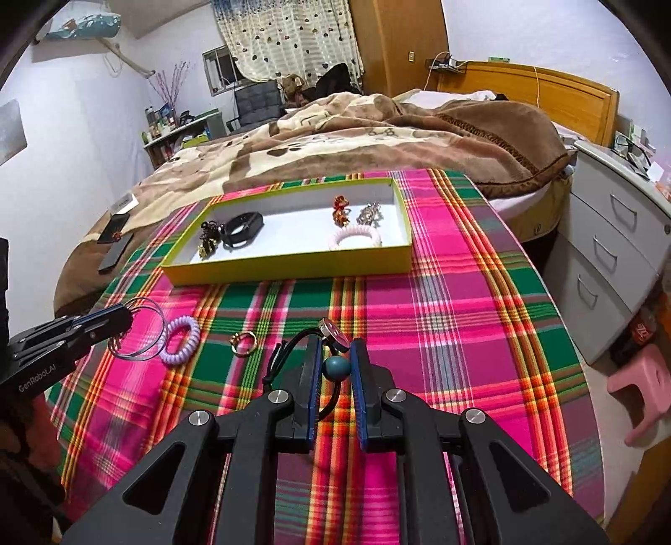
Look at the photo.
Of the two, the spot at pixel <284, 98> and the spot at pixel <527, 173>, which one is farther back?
The spot at pixel <284, 98>
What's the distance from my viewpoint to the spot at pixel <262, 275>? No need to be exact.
25 cm
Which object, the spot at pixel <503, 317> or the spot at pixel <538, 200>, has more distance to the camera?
The spot at pixel <538, 200>
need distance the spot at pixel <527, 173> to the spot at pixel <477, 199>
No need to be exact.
40 cm
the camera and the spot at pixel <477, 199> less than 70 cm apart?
Yes
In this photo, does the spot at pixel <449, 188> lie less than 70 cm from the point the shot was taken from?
Yes
